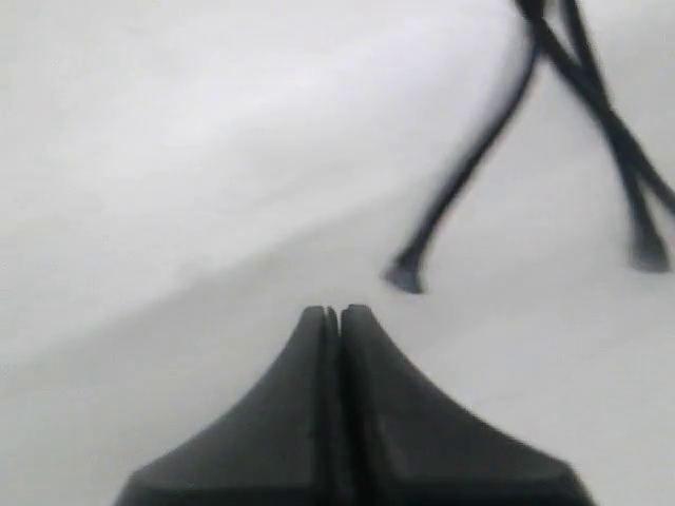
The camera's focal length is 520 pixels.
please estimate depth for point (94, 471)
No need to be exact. Roughly 26 centimeters.
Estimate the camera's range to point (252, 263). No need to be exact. Roughly 25 centimeters from the viewpoint.
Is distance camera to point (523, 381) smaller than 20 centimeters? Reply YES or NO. NO.
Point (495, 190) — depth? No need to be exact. The camera is 25 centimeters from point (495, 190).
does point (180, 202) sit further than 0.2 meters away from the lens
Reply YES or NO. YES.
